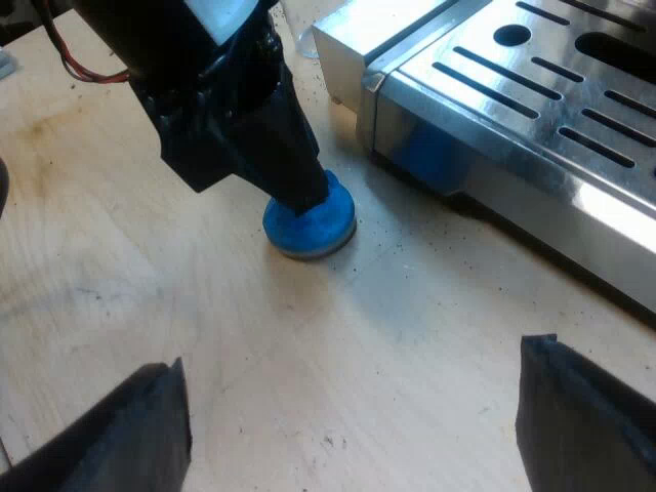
[request] Let me check the distance from the point at (145, 277) to the point at (296, 214).
Options: 0.097 m | 0.182 m
[reply] 0.097 m
[request] Give the depth of the blue tamper at (313, 228) relative to the camera.
Options: 0.325 m | 0.190 m
[reply] 0.325 m
[request] Ranking the point at (157, 445) and the point at (296, 214) by distance from the camera, which comes out farther?
Options: the point at (296, 214) | the point at (157, 445)
[reply] the point at (296, 214)
